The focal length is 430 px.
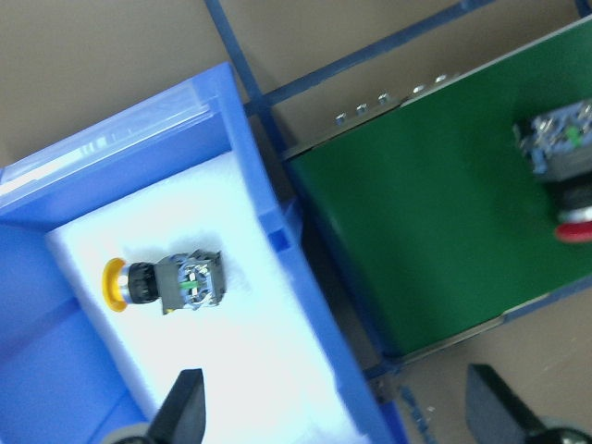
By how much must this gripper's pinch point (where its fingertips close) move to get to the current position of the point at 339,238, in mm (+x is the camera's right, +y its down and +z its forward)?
(14, -48, 108)

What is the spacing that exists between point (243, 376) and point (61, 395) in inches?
4.87

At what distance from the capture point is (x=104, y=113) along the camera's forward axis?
333 mm

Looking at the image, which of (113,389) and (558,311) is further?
(558,311)

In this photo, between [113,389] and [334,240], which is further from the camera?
[113,389]

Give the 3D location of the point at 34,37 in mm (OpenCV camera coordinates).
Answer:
(-201, -142, 326)

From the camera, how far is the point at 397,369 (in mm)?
359

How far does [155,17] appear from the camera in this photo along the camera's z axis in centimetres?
32.2

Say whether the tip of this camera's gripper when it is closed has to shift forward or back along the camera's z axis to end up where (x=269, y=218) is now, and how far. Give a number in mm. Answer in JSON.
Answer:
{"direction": "forward", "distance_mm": 41}

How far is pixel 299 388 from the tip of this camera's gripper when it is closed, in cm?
18.2

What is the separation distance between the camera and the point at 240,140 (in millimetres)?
234

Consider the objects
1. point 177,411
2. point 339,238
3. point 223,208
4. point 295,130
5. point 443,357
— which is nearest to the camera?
point 177,411

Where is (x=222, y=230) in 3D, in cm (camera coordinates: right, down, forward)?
(-5.5, 0.5, 31.3)

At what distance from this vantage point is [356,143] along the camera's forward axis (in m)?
0.260

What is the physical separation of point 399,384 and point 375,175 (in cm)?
19.7

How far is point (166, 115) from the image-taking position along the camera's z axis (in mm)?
267

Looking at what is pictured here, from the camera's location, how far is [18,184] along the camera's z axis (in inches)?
10.63

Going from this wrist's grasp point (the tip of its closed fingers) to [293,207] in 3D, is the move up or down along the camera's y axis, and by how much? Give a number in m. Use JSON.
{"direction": "up", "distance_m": 0.068}

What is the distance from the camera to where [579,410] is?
1.188 feet

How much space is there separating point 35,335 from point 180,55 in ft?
0.731

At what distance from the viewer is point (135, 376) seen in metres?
0.331

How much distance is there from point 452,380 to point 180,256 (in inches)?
9.69

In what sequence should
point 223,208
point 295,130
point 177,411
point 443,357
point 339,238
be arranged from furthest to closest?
point 443,357, point 295,130, point 223,208, point 339,238, point 177,411

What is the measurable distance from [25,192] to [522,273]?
1.038 feet

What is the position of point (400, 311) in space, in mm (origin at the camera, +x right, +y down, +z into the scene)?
(65, 56, 274)

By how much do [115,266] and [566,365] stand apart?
0.367 m
